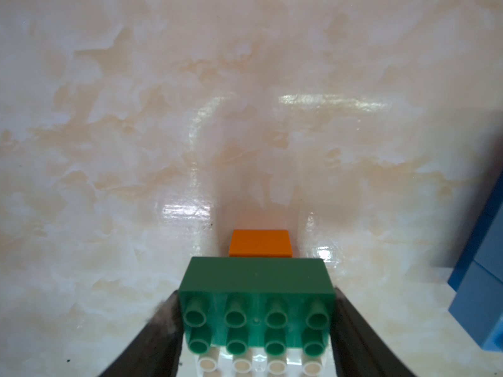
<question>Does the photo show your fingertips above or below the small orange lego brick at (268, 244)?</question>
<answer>Below</answer>
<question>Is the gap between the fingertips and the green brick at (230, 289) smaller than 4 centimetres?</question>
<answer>Yes</answer>
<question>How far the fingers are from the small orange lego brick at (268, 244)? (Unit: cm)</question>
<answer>2.8</answer>
